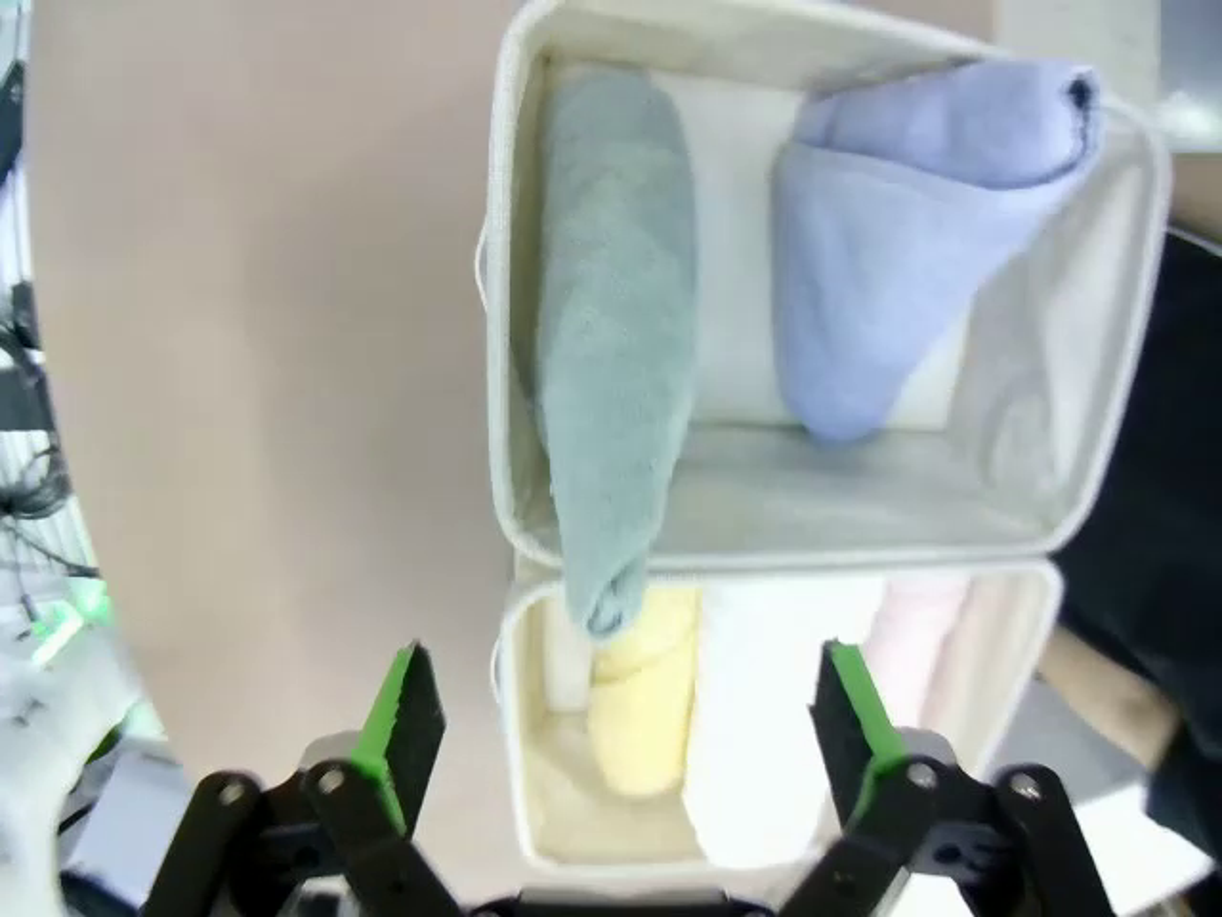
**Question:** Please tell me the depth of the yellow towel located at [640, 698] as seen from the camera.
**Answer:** Roughly 39.5 centimeters

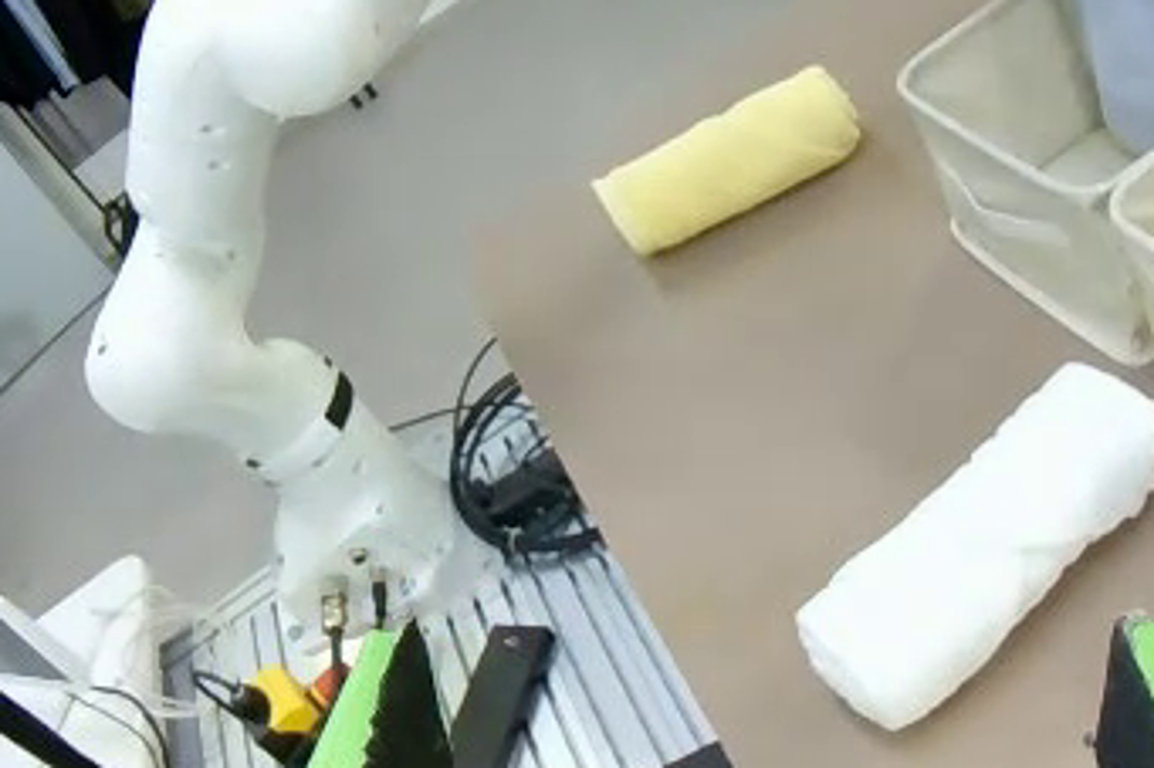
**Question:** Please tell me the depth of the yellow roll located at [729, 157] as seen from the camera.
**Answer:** Roughly 96.9 centimeters

